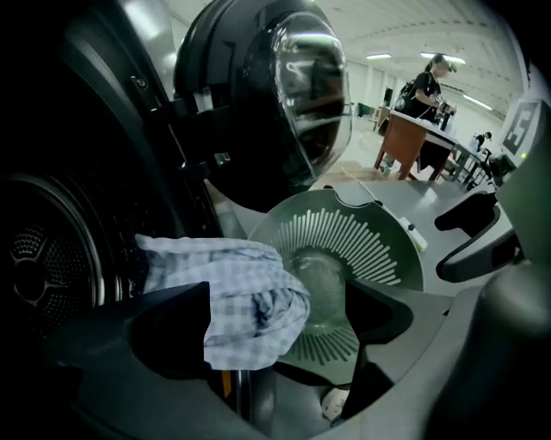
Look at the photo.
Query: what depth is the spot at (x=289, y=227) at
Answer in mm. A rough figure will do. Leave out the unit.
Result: 345
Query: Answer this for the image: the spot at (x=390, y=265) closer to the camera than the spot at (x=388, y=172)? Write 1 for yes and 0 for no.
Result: 1
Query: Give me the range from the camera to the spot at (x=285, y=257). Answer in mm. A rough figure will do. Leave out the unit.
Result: 454
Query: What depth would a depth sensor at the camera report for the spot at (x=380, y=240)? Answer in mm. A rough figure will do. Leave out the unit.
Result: 268
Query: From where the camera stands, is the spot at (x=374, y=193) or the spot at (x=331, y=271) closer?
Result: spot at (x=331, y=271)
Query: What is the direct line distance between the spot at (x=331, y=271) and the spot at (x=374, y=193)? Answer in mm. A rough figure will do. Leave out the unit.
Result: 585
